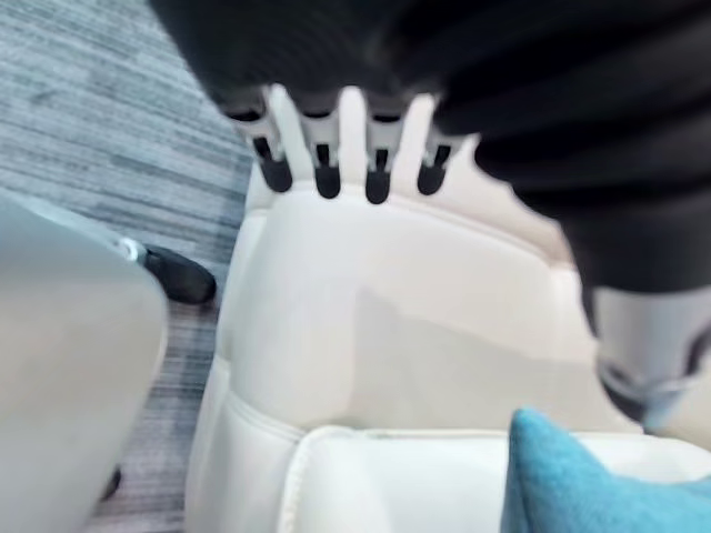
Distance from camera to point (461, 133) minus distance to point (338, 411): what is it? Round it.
-6 inches.

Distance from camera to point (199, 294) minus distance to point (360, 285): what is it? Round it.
11 inches.

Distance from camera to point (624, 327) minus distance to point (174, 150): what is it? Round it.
-18 inches.

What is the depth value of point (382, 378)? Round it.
10 inches.

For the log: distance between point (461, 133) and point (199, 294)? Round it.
21 inches.

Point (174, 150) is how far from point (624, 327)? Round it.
24 inches.

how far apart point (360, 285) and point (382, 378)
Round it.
3 inches.

